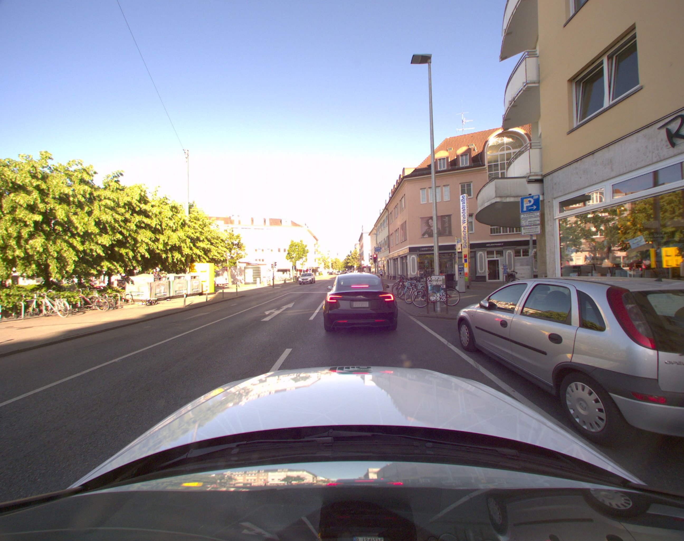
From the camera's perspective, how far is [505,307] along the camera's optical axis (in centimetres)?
368

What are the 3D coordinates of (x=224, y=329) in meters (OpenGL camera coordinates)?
(-3.35, -1.65, -7.03)

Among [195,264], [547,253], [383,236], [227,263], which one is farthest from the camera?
[383,236]

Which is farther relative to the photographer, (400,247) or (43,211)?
(400,247)

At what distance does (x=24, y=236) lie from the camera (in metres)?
9.87

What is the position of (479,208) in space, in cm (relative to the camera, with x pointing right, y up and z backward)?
(522, 234, -1009)

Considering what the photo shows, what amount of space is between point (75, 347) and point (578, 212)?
13611mm

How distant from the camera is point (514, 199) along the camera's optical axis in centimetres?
867

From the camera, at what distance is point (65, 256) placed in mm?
10794

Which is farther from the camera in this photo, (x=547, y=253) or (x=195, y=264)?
(x=195, y=264)

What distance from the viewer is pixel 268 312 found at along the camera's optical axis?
32.3 ft

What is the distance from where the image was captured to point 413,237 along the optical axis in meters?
27.2

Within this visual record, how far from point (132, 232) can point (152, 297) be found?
3712 mm

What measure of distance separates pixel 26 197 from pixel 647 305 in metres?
16.5

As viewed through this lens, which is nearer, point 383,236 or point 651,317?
point 651,317

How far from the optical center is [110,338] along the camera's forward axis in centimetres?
677

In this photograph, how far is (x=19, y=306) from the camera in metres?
9.95

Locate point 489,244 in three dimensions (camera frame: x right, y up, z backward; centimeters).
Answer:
(1371, 235, -2452)

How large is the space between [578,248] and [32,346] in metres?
15.5

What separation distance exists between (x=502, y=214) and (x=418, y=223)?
1604 centimetres

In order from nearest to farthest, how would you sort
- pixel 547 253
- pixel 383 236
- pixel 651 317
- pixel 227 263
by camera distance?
pixel 651 317
pixel 547 253
pixel 227 263
pixel 383 236

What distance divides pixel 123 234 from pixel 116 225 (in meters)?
0.83

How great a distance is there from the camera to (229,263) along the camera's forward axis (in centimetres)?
3428
